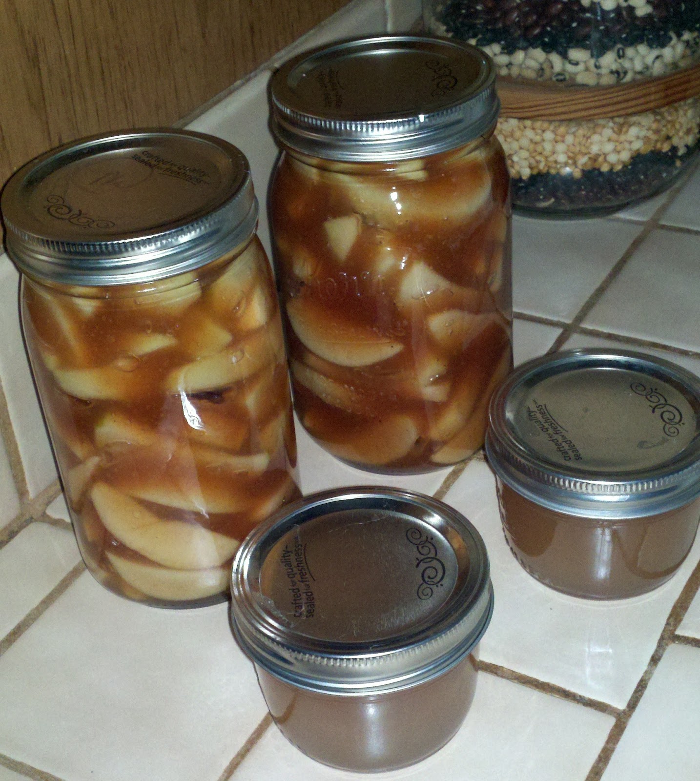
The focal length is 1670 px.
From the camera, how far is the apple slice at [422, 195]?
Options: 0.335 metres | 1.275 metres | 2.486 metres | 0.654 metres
0.654 metres
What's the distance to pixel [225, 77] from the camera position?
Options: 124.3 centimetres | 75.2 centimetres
75.2 centimetres
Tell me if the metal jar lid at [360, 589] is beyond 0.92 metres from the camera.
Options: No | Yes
No
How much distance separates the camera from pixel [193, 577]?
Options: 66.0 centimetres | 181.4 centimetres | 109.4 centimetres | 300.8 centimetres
66.0 centimetres
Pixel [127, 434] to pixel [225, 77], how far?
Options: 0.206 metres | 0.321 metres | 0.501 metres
0.206 metres
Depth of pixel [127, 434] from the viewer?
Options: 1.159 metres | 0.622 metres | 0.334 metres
0.622 metres
